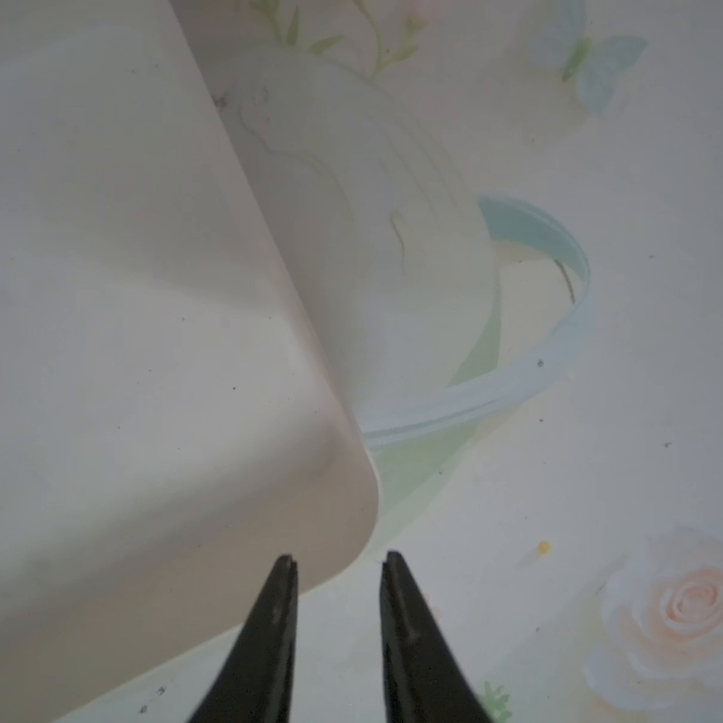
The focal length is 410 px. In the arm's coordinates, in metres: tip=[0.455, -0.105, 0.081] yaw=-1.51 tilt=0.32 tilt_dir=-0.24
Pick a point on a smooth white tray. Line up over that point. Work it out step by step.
Smooth white tray: at (68, 435)
Spot straight below the gripper: (329, 467)
Offset right in the image ≈ -0.094 m
Offset up in the image ≈ 0.015 m
Image right, in the arm's axes = (cos(yaw), sin(yaw)) = (cos(-1.51), sin(-1.51)) = (0.061, -0.998)
Image up, in the arm's axes = (-sin(yaw), cos(yaw)) = (0.998, 0.061)
Move = offset right × image right + offset up × image up = -0.094 × (0.061, -0.998) + 0.015 × (0.998, 0.061) = (0.009, 0.095) m
Goal = tip + move = (0.455, -0.105) + (0.009, 0.095) = (0.464, -0.010) m
Distance to move = √(0.009² + 0.095²) = 0.095 m
Lined up already (within 0.02 m)? 0.095 ≥ 0.02, so no
